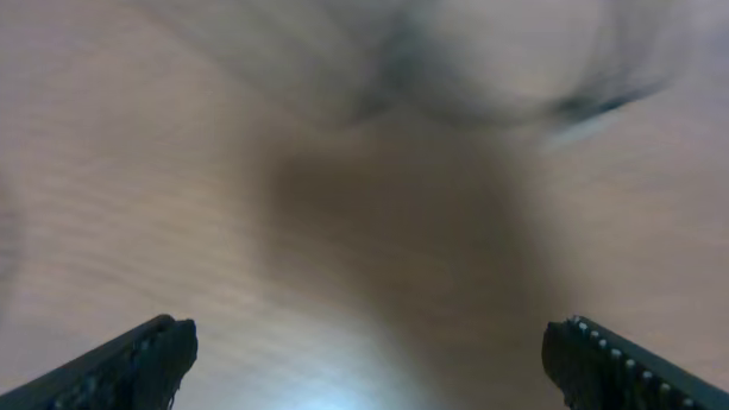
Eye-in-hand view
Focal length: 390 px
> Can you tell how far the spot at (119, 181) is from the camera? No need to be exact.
21 centimetres
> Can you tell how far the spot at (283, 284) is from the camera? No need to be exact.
20 centimetres
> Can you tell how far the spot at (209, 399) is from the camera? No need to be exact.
19 centimetres
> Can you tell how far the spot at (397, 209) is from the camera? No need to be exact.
21 centimetres
